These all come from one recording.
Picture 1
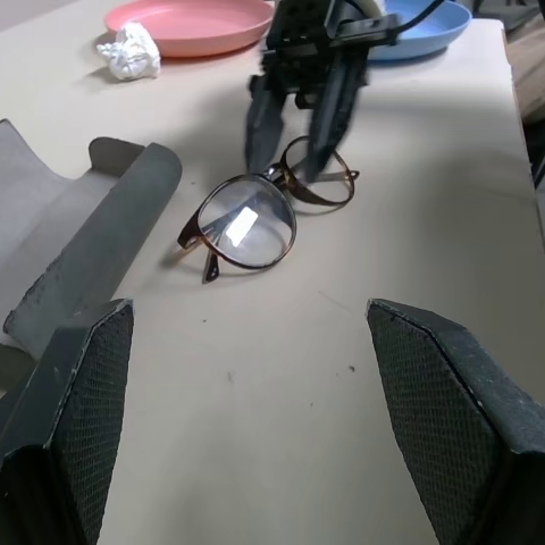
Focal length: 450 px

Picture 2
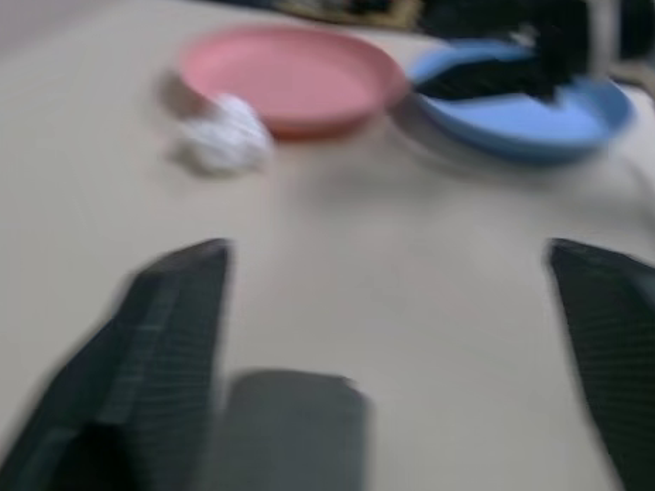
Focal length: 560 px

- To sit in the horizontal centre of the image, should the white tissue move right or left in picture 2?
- Right.
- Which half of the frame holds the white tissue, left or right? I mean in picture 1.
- Left.
